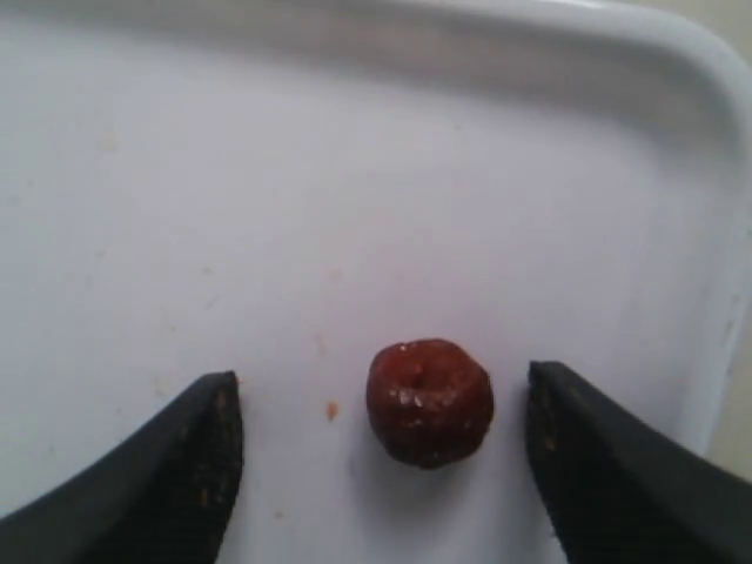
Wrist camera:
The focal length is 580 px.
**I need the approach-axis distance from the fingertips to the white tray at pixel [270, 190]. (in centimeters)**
1.8 cm in the pointing direction.

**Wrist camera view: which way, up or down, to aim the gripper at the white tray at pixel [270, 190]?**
Up.

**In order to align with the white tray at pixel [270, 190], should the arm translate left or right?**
Pretty sure it's left.

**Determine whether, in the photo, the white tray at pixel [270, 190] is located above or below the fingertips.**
In the photo, the white tray at pixel [270, 190] is above the fingertips.

